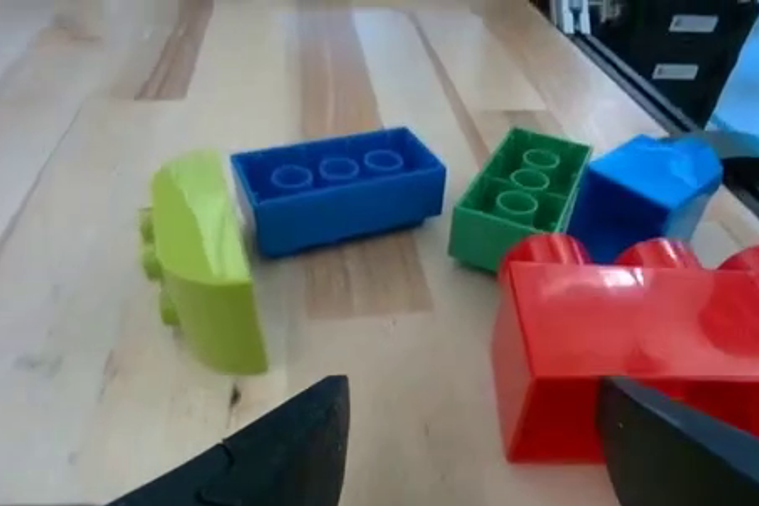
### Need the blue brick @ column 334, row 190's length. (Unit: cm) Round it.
7 centimetres

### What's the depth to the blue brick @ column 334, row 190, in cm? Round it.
17 centimetres

